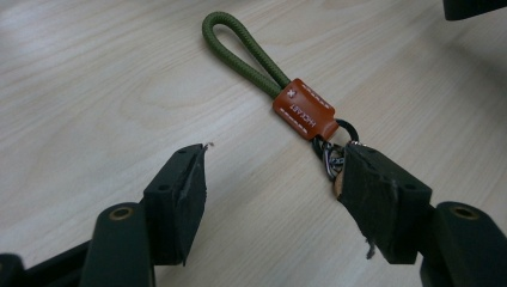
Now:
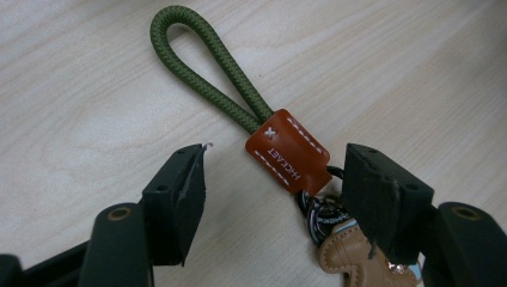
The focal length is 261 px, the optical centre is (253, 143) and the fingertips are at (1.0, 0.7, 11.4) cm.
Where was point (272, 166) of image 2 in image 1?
[294, 119]
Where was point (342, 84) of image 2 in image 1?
[335, 70]
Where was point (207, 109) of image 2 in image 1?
[242, 82]
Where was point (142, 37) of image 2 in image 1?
[193, 33]
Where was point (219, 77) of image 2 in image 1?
[250, 60]
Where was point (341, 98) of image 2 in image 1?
[336, 79]
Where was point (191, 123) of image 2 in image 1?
[231, 91]
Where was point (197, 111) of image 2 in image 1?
[235, 83]
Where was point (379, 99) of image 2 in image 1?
[363, 82]
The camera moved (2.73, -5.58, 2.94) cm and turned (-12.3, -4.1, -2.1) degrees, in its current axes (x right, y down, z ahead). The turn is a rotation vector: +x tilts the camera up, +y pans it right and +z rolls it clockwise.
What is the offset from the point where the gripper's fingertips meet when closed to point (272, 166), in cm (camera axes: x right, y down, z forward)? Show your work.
Match in image 1: (294, 119)
Lens distortion: small
With the camera's turn undone = (294, 119) rotated by (12.3, 4.1, 2.1) degrees = (318, 62)
Disparity in y = 62 - 166 = -104 px
Pixels from centre = 62 - 143 = -81 px
Depth = (focal length × move down - pixels from centre × move ahead) / disparity = (261 × (-5.58) - (-81) × 2.94) / (-104) = (-1456.38 - (-238.14)) / (-104) = -1218.24 / (-104) = 11.7 cm
Right of the camera = (x - centre x) × depth / focal length = (272 - 253) × 11.7 / 261 = 0.9 cm
Down from the camera = (y - centre y) × depth / focal length = (166 - 143) × 11.7 / 261 = 1.0 cm
Offset = (right, down, depth) - fingertips = (0.9, 1.0, 11.7) - (1.0, 0.7, 11.4) = (-0.1, 0.3, 0.3) cm
If I closed now, would that point be between the fingertips? yes
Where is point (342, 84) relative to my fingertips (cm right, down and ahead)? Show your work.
Match in image 1: (335, 70)
Lens distortion: small
With the camera's turn undone = (335, 70) rotated by (12.3, 4.1, 2.1) degrees = (369, 5)
Disparity in y = 5 - 84 = -79 px
Pixels from centre = 5 - 143 = -138 px
Depth = (focal length × move down - pixels from centre × move ahead) / disparity = (261 × (-5.58) - (-138) × 2.94) / (-79) = (-1456.38 - (-405.72)) / (-79) = -1050.66 / (-79) = 13.3 cm
Right of the camera = (x - centre x) × depth / focal length = (342 - 253) × 13.3 / 261 = 4.5 cm
Down from the camera = (y - centre y) × depth / focal length = (84 - 143) × 13.3 / 261 = -3.0 cm
Offset = (right, down, depth) - fingertips = (4.5, -3.0, 13.3) - (1.0, 0.7, 11.4) = (3.5, -3.7, 1.9) cm
If I closed now, would that point be between the fingertips? no
